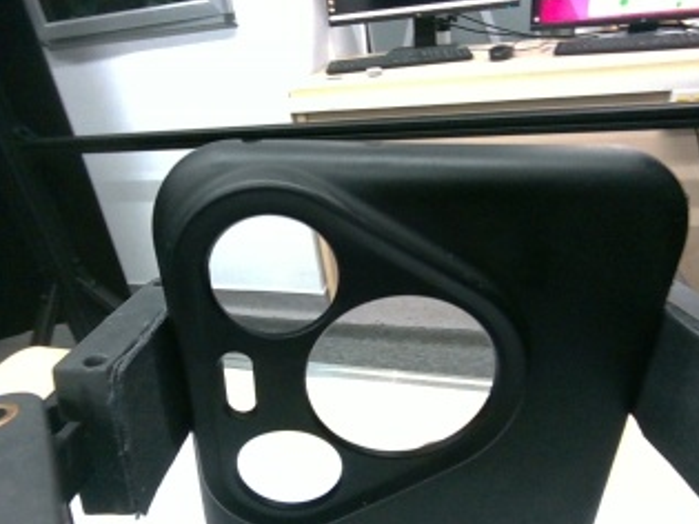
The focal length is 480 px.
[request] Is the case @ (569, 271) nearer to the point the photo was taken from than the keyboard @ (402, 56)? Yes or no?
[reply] yes
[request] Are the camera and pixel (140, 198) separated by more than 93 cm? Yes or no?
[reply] yes
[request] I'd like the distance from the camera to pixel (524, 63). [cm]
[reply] 124.7 cm
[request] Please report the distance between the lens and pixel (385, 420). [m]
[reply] 0.435 m
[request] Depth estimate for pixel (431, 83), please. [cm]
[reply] 118.4 cm
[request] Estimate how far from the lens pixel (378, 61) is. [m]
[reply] 1.484 m
